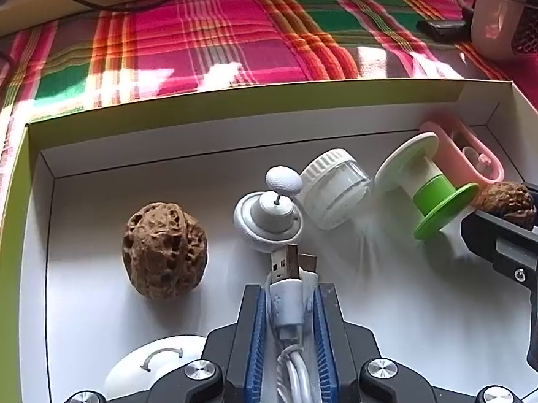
Query: Moving rightward in the image from the walnut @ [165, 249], is the gripper heading toward or away from the white round gadget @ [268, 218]?
Result: Toward.
Query: If the left and right halves of the photo were swapped, would the walnut end up in the left half?
Result: No.
